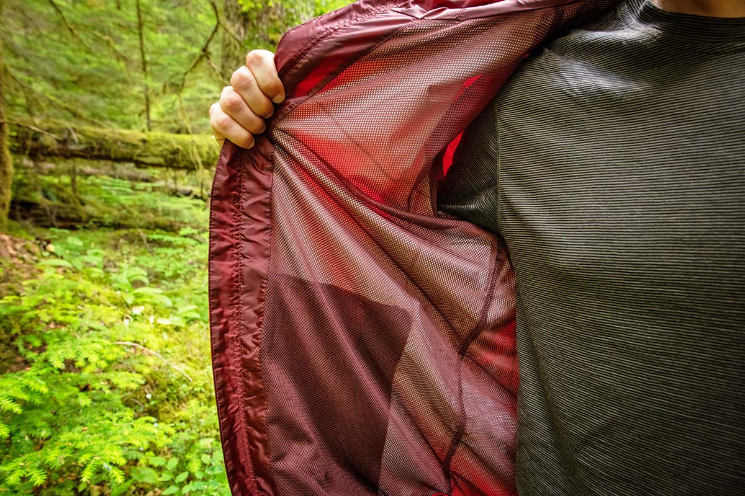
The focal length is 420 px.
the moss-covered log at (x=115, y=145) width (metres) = 0.3
